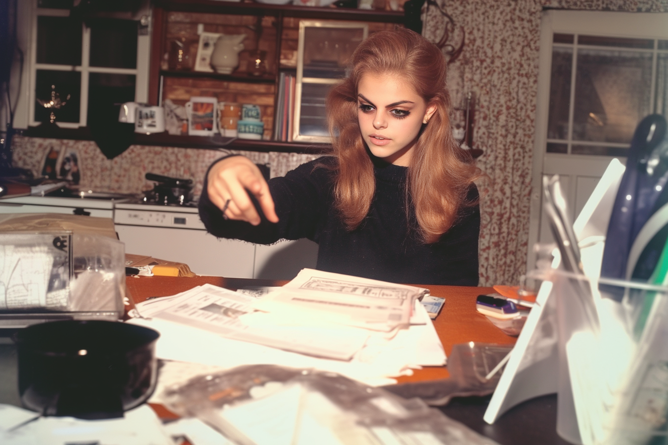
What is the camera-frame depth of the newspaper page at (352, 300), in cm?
74.1
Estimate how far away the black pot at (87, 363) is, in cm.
46.2
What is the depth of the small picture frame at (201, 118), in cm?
319.1
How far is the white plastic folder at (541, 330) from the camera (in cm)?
53.0
